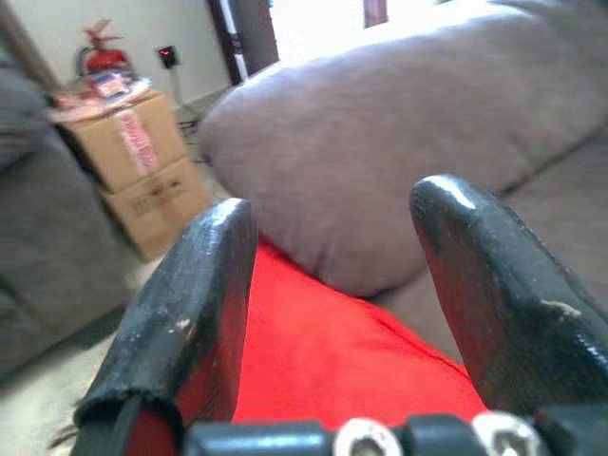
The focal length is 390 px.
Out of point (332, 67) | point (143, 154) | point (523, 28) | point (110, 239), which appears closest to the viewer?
point (332, 67)

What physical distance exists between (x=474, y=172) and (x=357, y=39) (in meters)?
0.210

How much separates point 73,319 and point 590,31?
104.7 centimetres

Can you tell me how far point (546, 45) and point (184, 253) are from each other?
544 mm

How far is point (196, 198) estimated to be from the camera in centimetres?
110.3

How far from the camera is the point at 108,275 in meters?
0.844

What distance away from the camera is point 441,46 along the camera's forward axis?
1.345 ft

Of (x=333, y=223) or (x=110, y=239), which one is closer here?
(x=333, y=223)

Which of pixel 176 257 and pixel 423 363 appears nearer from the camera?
pixel 176 257

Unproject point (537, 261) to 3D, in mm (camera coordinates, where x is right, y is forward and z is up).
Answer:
(38, 60, -6)

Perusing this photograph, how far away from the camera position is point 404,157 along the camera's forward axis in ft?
1.080

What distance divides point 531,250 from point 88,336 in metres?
1.015

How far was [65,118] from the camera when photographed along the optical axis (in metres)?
0.900

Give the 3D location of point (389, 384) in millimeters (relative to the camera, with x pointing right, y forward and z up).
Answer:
(59, 252, -107)

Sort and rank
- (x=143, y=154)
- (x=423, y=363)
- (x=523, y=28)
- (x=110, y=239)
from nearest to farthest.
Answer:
1. (x=423, y=363)
2. (x=523, y=28)
3. (x=110, y=239)
4. (x=143, y=154)

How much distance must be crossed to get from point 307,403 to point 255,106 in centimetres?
26.0

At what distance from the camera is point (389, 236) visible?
317mm

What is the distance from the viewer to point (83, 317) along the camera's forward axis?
846mm

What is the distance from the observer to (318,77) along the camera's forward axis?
0.371 meters

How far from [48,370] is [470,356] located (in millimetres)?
1056

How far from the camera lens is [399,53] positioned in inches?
15.64

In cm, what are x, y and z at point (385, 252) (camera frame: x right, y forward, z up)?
(7.0, 31.8, -2.4)
